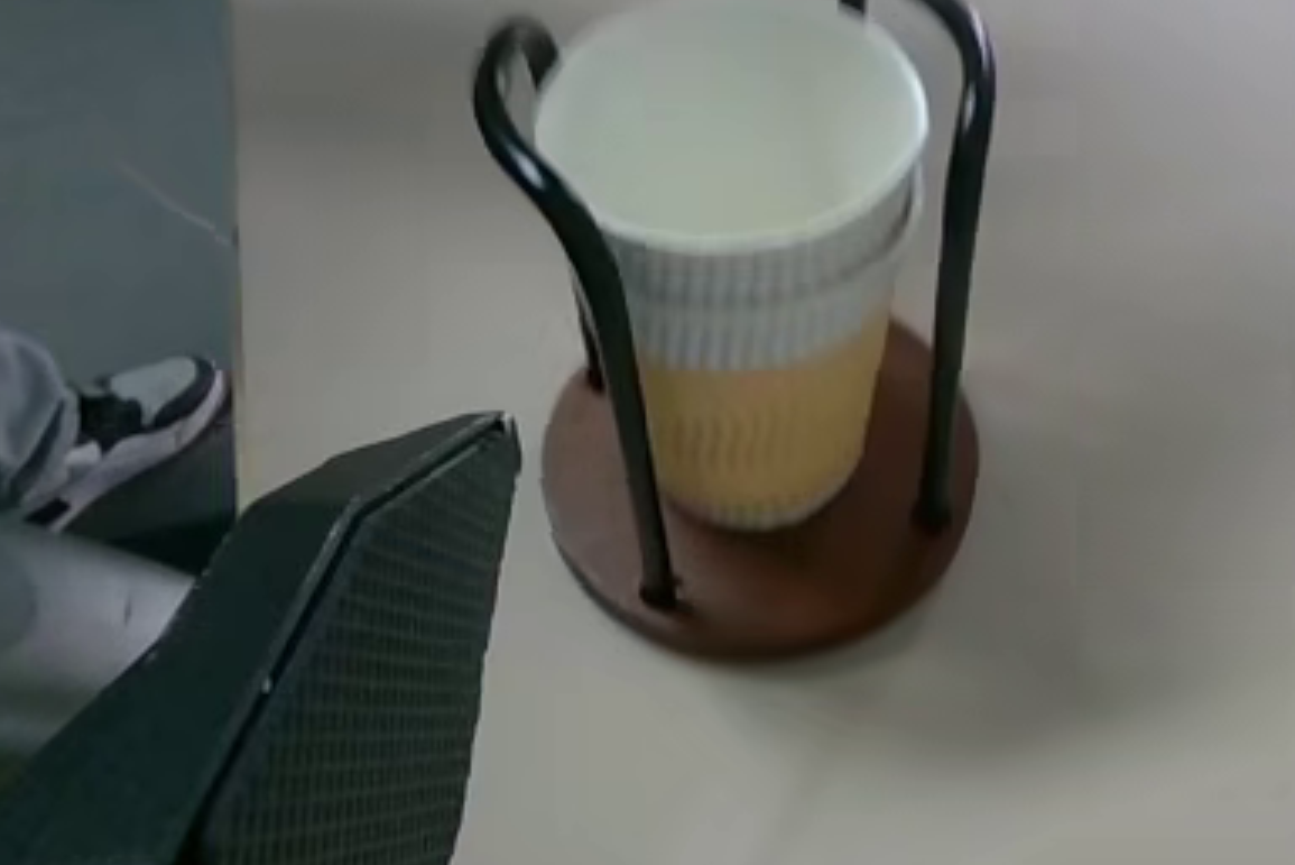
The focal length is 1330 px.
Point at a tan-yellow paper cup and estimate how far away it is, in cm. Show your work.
Location: (738, 139)
Edges: (632, 296), (916, 192)
Span in the image = √((916 - 632)² + (296 - 192)²) = 302 px
Actual span ≈ 5.5 cm
Depth = focal length × actual span / span in the image = 1330 × 5.5 / 302 = 24.2 cm
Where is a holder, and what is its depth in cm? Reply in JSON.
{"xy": [714, 594], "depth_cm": 29.8}
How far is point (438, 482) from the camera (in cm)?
8.7
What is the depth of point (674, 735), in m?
0.283
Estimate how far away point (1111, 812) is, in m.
0.276
